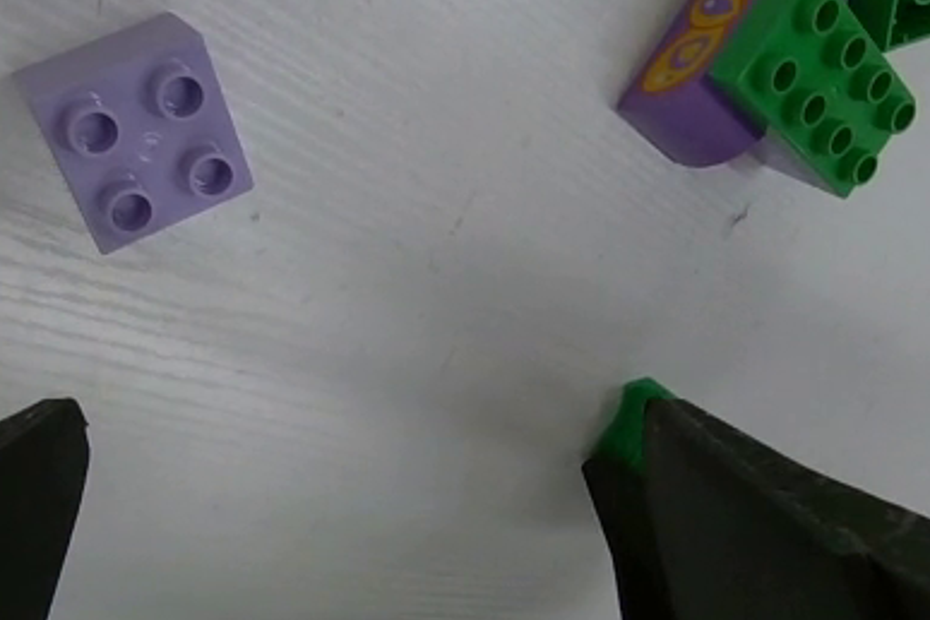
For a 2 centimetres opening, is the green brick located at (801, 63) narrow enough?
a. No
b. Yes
a
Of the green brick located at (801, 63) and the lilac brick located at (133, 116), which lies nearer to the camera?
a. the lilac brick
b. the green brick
a
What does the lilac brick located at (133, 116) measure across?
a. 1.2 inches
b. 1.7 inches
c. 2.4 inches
a
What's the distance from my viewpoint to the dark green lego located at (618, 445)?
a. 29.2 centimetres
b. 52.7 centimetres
a
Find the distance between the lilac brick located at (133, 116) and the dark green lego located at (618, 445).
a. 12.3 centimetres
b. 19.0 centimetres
b
